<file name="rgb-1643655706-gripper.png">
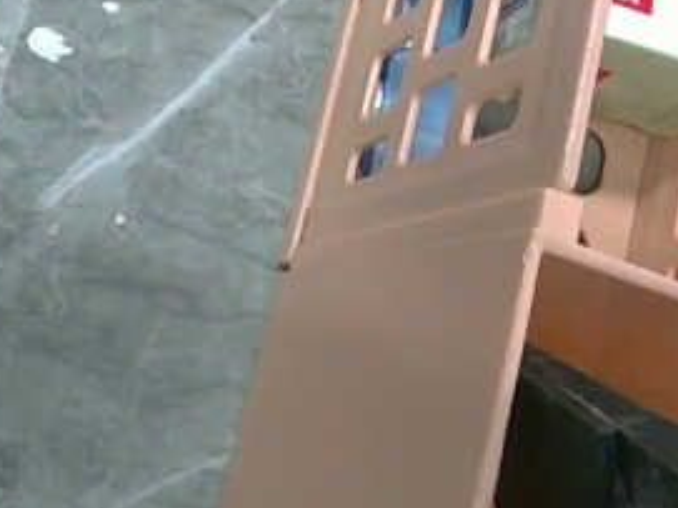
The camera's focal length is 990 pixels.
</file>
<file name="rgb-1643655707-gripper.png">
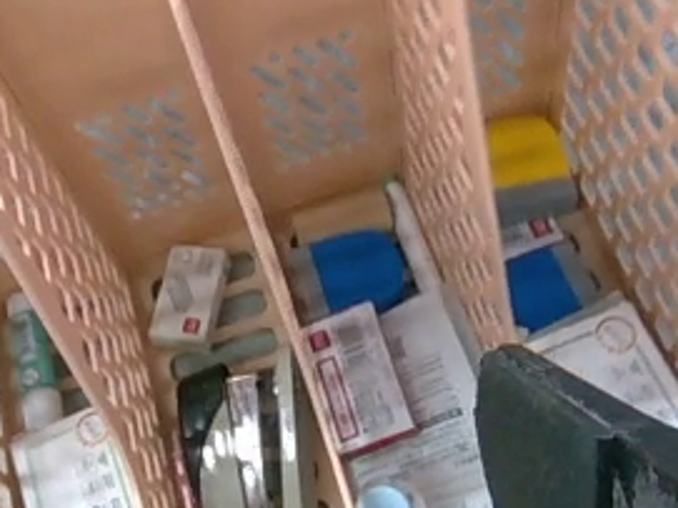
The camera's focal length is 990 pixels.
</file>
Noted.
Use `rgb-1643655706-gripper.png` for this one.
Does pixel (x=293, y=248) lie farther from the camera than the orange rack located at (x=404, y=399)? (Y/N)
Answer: Y.
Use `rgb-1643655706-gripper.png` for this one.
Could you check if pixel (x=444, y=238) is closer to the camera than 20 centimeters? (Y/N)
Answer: Y.
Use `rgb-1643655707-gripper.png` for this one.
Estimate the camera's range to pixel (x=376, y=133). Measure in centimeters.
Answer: I'd estimate 49.5 centimeters.
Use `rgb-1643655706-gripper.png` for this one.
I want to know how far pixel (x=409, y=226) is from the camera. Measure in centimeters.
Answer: I'd say 15.9 centimeters.
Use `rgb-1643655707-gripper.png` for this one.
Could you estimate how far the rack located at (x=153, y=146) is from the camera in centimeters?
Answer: The camera is 45.2 centimeters from the rack located at (x=153, y=146).
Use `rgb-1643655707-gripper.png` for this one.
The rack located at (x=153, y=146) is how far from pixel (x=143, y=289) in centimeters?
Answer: About 9.9 centimeters.
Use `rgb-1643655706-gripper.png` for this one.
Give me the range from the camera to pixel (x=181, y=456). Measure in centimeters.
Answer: I'd say 19.5 centimeters.
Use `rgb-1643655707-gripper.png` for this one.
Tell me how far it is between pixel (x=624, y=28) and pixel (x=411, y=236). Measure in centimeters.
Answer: I'd say 15.7 centimeters.
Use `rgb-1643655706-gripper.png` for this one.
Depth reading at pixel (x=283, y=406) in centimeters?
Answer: 18.2 centimeters from the camera.
